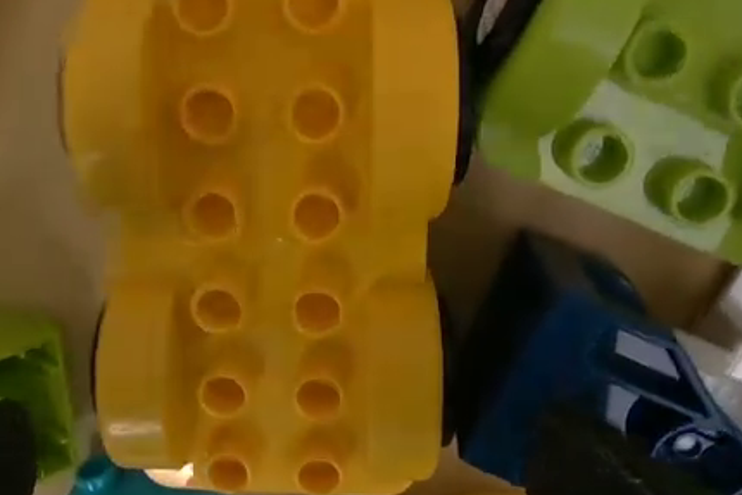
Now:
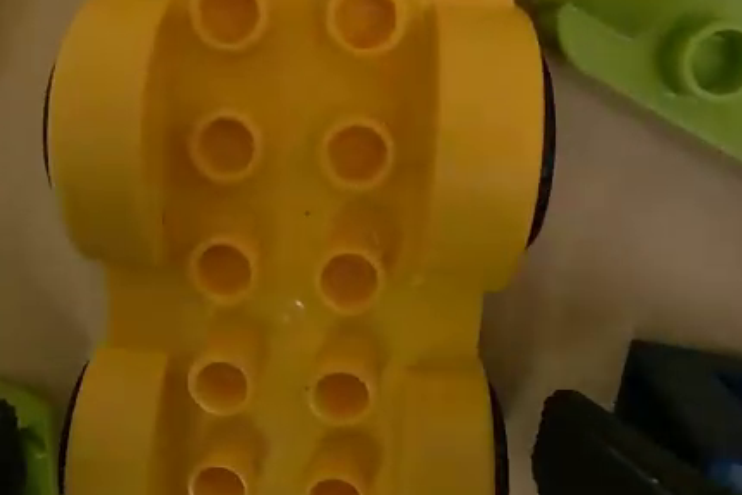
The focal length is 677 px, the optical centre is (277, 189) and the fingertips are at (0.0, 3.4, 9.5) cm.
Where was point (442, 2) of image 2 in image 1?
out of view
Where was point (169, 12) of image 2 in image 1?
[154, 8]
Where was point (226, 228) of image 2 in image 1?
[214, 181]
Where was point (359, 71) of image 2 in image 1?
[313, 46]
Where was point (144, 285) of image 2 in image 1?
[150, 232]
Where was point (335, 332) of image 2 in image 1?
[309, 259]
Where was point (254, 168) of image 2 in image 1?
[233, 130]
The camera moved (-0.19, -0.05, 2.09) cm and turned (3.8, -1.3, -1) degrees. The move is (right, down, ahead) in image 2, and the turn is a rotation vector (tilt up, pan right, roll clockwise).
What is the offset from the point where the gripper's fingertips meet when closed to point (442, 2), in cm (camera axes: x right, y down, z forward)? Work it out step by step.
In image 1: out of view, so can't triangulate
Depth by eye ≈ 7.6 cm
Right of the camera = (x - centre x) · depth / focal length = (442 - 277) · 7.6 / 677 = 1.9 cm
Down from the camera = (y - centre y) · depth / focal length = (2 - 189) · 7.6 / 677 = -2.1 cm
From the fingertips = (right, down, depth) - fingertips = (1.9, -2.1, 7.6) - (0.0, 3.4, 9.5) = (1.9, -5.5, -1.9) cm
Between the fingers? no
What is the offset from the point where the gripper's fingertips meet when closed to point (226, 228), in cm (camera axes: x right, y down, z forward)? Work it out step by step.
In image 1: (214, 181)
Lens distortion: small, but the point shifts too little to triangulate reliably
Depth by eye ≈ 8.3 cm
Right of the camera = (x - centre x) · depth / focal length = (226 - 277) · 8.3 / 677 = -0.6 cm
Down from the camera = (y - centre y) · depth / focal length = (228 - 189) · 8.3 / 677 = 0.5 cm
From the fingertips = (right, down, depth) - fingertips = (-0.6, 0.5, 8.3) - (0.0, 3.4, 9.5) = (-0.6, -2.9, -1.2) cm
Between the fingers? no
